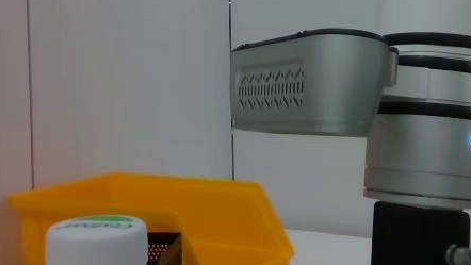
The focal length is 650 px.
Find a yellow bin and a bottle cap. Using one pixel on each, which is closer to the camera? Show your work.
Yellow bin: pixel (239, 251), depth ~ 60.8 cm
Bottle cap: pixel (96, 253), depth ~ 19.3 cm
Compare the depths: 19.3 < 60.8
Closer to the camera: bottle cap
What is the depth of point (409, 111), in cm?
35.3
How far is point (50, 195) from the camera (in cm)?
61.8
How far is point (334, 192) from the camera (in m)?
0.92
